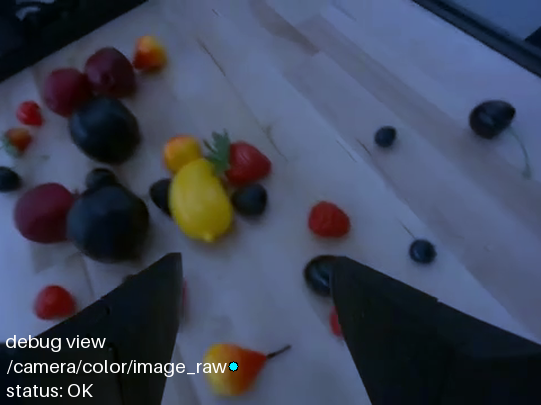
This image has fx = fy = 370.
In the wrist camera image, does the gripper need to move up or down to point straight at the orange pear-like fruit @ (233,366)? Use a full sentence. Per the wrist feed, pointing the jaws at the orange pear-like fruit @ (233,366) needs a move down.
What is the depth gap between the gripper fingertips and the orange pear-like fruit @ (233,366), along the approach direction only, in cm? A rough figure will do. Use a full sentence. Counting only the direction the gripper points, the orange pear-like fruit @ (233,366) is ahead of the jaw tips by 6 centimetres.
